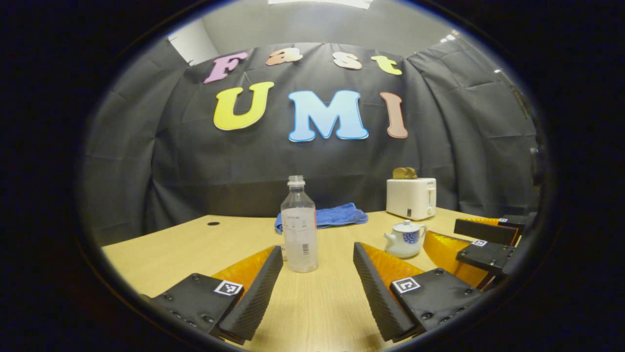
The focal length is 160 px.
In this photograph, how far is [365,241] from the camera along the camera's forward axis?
393 mm

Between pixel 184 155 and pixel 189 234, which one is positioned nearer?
pixel 189 234

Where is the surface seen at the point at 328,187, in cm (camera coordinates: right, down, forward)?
(7.4, 4.3, 71.0)

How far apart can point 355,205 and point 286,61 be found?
1.061 m

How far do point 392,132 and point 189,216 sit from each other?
1.283 m

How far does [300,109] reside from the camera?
2.323ft

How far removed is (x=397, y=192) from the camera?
0.589 metres

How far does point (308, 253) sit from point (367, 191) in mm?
537

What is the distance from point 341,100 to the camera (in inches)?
27.99

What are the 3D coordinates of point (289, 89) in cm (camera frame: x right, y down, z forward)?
(-12.4, -55.2, 71.4)

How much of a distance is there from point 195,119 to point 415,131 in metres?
1.329

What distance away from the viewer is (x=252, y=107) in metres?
0.709

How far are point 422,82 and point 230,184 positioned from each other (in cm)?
150.7

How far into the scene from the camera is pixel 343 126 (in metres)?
0.707

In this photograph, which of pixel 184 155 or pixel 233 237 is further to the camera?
pixel 184 155

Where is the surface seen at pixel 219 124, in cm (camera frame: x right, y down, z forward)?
(-51.3, -34.1, 70.6)

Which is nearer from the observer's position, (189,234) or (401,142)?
(189,234)

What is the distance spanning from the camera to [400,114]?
2.358 ft

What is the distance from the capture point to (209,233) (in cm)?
45.4

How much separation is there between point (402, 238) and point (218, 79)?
4.335 ft

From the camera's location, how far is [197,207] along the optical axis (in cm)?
70.8
